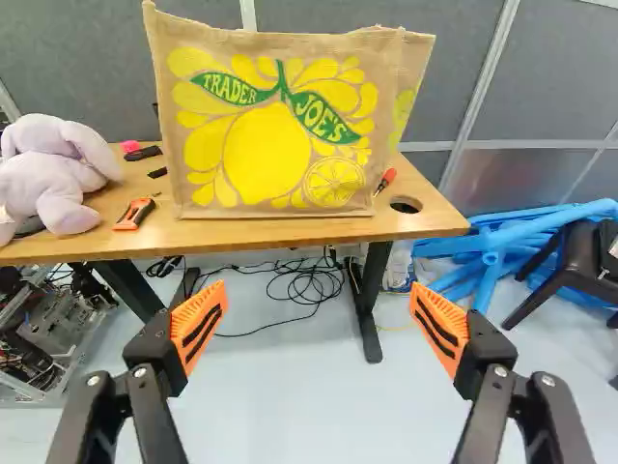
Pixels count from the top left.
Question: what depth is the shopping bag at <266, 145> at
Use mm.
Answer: Roughly 448 mm

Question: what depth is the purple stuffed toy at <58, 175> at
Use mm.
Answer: Roughly 439 mm

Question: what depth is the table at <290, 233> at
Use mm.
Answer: Roughly 465 mm

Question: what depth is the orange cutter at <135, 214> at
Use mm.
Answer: Roughly 482 mm

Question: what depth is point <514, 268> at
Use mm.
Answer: Roughly 1204 mm

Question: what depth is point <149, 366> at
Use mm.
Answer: Roughly 104 mm

